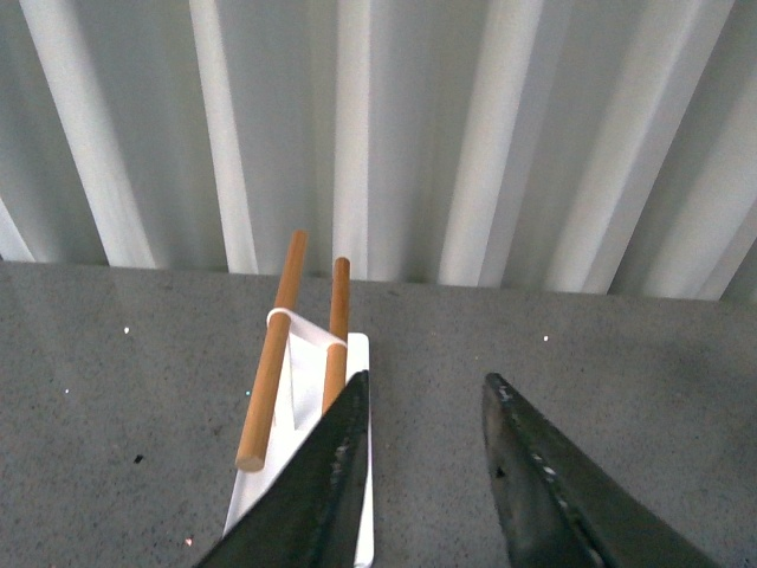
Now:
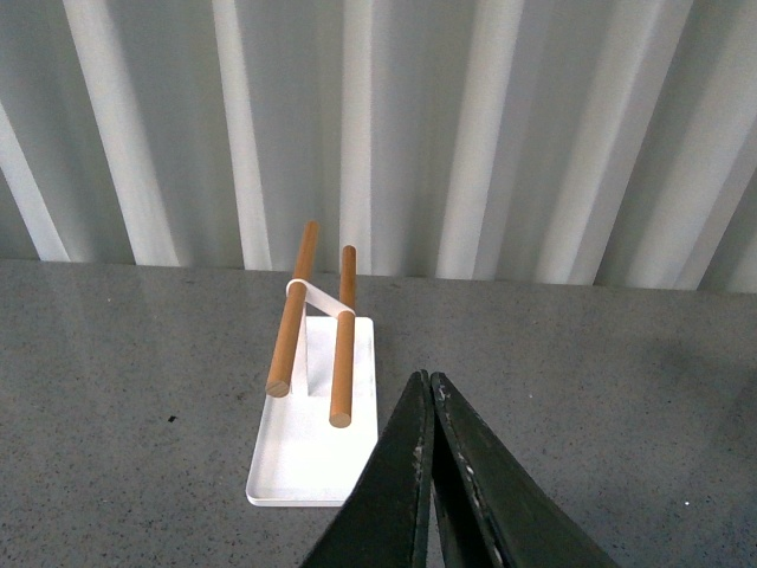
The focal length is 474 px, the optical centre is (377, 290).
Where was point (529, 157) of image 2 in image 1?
[545, 155]
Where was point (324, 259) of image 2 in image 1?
[317, 259]
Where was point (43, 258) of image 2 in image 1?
[5, 258]
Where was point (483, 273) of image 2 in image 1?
[489, 280]
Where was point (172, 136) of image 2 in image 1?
[144, 126]
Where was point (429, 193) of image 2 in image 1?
[433, 193]
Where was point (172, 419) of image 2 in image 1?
[138, 459]
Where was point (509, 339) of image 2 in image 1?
[518, 359]
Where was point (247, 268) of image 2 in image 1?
[231, 270]
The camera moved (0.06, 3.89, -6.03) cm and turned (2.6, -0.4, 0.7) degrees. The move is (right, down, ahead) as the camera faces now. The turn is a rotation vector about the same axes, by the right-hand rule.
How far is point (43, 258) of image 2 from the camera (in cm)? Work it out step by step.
In image 1: (5, 258)
Lens distortion: small
Corrected for the turn = (5, 258) rotated by (-2.6, 0.4, -0.7) degrees = (11, 284)
Shift in x = 11 − 43 = -32 px
Pixels from centre = 11 − 377 = -366 px
Depth = (focal length × move right − pixels from centre × move ahead) / shift = (474 × 0.06 − (-366) × (-6.03)) / (-32) = (28.44 − 2206.98) / (-32) = -2178.54 / (-32) = 68.1 cm
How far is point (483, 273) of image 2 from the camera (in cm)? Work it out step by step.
In image 1: (489, 280)
Lens distortion: small
Corrected for the turn = (489, 280) rotated by (-2.6, 0.4, -0.7) degrees = (493, 300)
Shift in y = 300 − 273 = 27 px
Pixels from centre = 300 − 290 = 10 px
Depth = (focal length × move down − pixels from centre × move ahead) / shift = (474 × 3.89 − 10 × (-6.03)) / 27 = (1843.86 − (-60.3)) / 27 = 1904.16 / 27 = 70.5 cm
